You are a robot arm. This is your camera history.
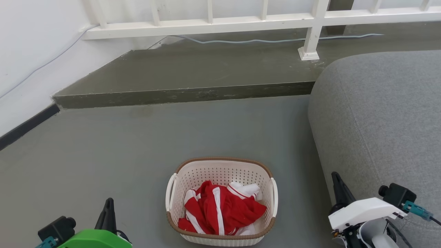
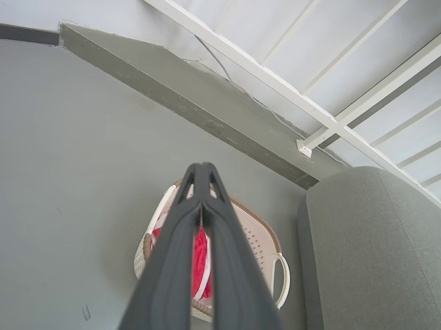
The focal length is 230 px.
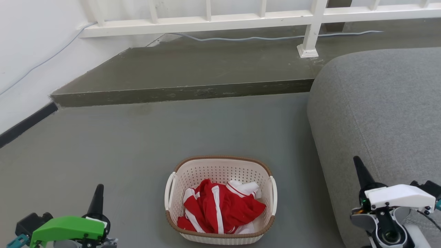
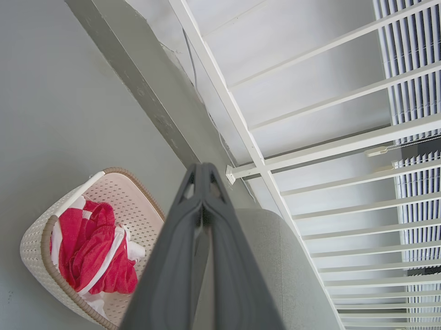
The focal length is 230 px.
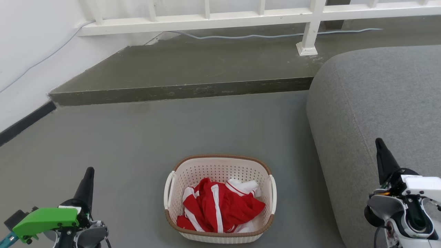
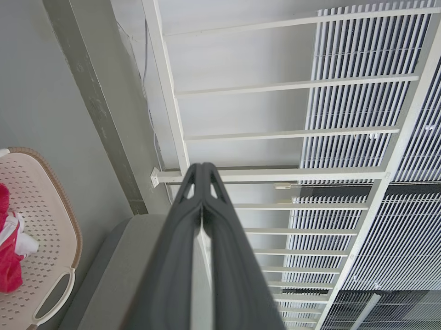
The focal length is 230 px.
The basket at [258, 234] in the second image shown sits 21 inches from the camera.
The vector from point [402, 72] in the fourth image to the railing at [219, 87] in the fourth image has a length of 22 inches.
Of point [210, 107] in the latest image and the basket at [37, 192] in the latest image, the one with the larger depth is point [210, 107] in the latest image.
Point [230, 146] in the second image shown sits 34 inches from the camera.
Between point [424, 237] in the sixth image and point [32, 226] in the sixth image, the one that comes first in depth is point [32, 226] in the sixth image.
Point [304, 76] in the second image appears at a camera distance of 40 inches.
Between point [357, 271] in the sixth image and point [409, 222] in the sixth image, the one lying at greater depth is point [357, 271] in the sixth image.
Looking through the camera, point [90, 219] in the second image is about 17 inches away.
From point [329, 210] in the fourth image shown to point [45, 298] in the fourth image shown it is 47 inches.
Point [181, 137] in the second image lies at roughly 29 inches from the camera.
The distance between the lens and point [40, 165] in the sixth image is 14 inches.
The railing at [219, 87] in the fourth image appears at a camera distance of 31 inches.
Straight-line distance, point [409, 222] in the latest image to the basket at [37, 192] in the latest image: 60 inches.
